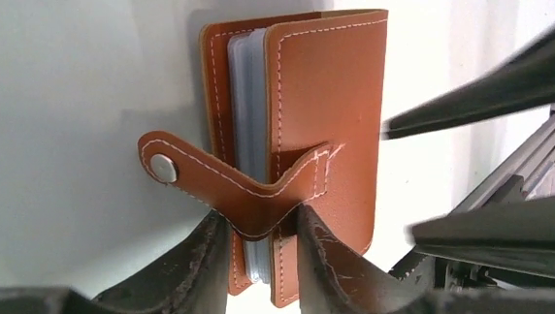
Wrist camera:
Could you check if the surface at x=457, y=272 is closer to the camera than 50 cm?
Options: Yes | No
Yes
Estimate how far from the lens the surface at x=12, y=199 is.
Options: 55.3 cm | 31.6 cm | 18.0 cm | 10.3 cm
10.3 cm
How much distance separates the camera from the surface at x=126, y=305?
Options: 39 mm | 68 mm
68 mm
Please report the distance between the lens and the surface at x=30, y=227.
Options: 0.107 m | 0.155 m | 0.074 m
0.107 m
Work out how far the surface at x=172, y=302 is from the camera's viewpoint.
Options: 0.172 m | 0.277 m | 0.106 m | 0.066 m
0.066 m
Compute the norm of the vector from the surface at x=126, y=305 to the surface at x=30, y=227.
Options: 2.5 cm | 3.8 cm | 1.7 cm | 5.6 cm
5.6 cm
